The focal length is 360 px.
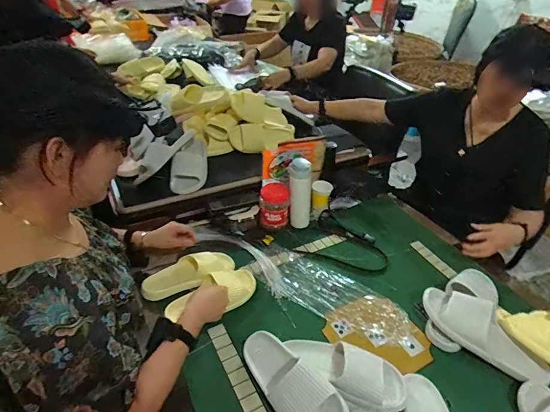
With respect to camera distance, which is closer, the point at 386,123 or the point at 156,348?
the point at 156,348

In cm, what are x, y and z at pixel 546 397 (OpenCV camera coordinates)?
(52.2, 37.0, 69.5)

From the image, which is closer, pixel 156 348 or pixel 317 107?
pixel 156 348

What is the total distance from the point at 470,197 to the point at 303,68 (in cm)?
93.4

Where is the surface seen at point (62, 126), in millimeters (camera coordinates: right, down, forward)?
(-364, -137, 616)

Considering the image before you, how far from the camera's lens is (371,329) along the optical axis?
2.752 feet

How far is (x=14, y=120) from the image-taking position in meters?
0.60

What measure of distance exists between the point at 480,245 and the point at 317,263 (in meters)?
0.44

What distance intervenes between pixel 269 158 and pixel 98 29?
145.7cm

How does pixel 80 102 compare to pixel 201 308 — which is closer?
pixel 80 102

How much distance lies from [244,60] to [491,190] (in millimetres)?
1360

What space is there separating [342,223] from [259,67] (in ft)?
4.11

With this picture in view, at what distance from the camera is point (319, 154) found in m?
1.15

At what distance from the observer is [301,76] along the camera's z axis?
1.75 meters

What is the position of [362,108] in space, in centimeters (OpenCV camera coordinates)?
(33.8, -37.5, 139.0)

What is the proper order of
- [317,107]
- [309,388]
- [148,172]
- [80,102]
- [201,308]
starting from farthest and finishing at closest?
[317,107] → [148,172] → [201,308] → [309,388] → [80,102]

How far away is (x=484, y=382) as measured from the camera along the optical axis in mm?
742

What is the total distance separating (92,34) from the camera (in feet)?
5.99

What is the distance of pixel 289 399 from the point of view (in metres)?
0.65

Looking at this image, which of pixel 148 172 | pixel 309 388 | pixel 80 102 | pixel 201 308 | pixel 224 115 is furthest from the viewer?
pixel 224 115

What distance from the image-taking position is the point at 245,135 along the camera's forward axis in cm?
121.6

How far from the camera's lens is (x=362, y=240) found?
1083 mm

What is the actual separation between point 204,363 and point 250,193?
53.1cm
